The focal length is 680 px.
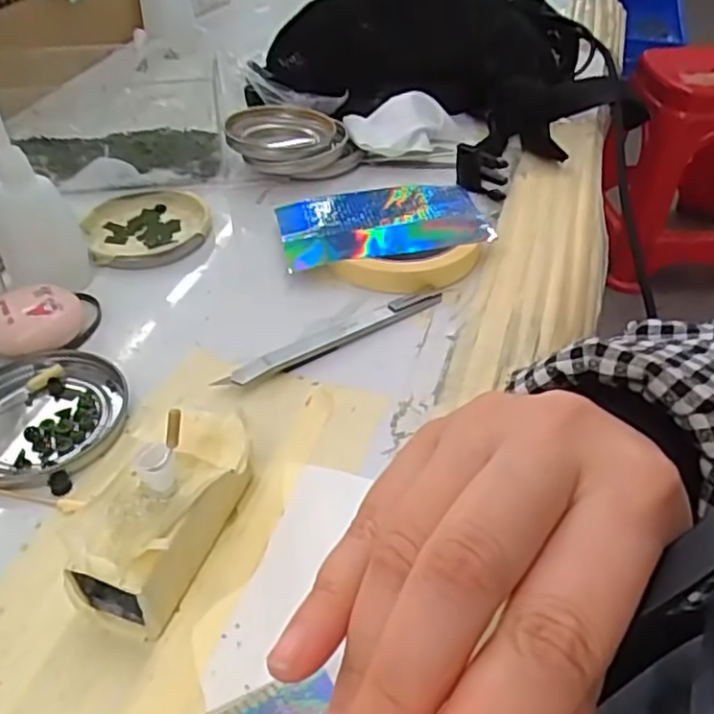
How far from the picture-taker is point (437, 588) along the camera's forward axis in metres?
0.13

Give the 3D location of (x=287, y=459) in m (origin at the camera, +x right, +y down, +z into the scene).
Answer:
(-0.030, 0.045, 0.299)

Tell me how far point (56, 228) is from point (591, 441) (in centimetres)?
32.7

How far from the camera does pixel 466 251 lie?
15.57 inches

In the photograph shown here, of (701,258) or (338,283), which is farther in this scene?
(701,258)

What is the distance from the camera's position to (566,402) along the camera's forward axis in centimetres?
15.6

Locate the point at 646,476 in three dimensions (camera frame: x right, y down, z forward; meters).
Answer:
(0.061, 0.025, 0.143)

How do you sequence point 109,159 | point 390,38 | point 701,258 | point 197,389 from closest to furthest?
point 197,389, point 109,159, point 390,38, point 701,258

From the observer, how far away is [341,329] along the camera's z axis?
357 mm

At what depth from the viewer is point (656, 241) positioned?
1.59 metres

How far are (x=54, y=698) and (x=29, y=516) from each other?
0.08m

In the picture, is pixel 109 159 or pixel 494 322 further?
pixel 109 159

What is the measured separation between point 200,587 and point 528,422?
156 mm

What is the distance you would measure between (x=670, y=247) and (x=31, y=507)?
5.292 feet

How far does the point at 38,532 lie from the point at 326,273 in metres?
0.20

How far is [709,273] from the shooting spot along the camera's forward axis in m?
1.65

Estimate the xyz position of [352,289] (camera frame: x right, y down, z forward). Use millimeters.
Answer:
(-2, -39, 393)

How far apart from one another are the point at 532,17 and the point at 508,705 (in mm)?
578

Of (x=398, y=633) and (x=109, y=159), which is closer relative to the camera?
(x=398, y=633)

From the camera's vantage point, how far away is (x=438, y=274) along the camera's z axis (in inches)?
15.25

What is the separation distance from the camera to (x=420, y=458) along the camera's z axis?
17.1cm

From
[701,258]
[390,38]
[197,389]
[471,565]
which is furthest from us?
[701,258]

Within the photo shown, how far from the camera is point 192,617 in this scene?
0.25 m
